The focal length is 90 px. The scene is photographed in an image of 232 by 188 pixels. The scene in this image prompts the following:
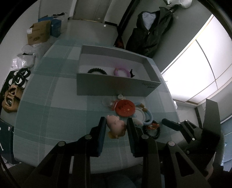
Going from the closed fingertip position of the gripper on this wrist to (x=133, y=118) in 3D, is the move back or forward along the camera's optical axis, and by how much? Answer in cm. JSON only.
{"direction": "forward", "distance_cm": 4.2}

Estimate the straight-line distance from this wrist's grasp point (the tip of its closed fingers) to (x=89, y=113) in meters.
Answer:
0.058

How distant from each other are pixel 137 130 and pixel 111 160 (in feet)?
0.287

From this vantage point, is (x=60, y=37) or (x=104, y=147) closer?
(x=104, y=147)

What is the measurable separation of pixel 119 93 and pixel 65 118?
0.121 meters

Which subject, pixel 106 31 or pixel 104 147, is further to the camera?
pixel 106 31

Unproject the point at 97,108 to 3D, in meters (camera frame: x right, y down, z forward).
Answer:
(-0.036, 0.020, 0.170)

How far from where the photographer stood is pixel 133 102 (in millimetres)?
210

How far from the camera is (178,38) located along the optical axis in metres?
0.316

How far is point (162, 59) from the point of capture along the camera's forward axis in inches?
17.92

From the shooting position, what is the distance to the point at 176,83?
57.2 cm

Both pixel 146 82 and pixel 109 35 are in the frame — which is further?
pixel 109 35

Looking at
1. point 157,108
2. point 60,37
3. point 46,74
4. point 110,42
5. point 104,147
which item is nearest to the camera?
point 104,147

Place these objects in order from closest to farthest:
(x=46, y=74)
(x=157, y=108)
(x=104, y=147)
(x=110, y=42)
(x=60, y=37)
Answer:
1. (x=104, y=147)
2. (x=46, y=74)
3. (x=157, y=108)
4. (x=60, y=37)
5. (x=110, y=42)

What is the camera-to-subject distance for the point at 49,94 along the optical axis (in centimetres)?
14.4

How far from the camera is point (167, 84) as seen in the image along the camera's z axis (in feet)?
1.911

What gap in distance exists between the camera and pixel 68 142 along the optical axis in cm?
12.0

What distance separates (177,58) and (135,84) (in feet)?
1.303

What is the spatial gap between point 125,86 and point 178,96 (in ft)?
2.836

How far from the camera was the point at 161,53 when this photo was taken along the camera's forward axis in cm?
45.7

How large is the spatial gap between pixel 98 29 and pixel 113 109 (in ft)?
6.065

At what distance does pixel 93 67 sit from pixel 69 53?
0.324ft

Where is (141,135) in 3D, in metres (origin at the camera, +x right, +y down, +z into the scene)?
(0.025, 0.036, 0.080)

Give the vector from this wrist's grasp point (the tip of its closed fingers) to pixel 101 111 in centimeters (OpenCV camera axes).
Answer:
(-2.8, -1.1, 4.0)

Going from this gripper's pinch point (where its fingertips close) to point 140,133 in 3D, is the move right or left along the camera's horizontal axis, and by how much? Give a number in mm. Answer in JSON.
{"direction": "right", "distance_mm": 26}

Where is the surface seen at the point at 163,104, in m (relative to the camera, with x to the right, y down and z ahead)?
(0.149, 0.018, 0.248)

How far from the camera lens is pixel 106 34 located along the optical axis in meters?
1.316
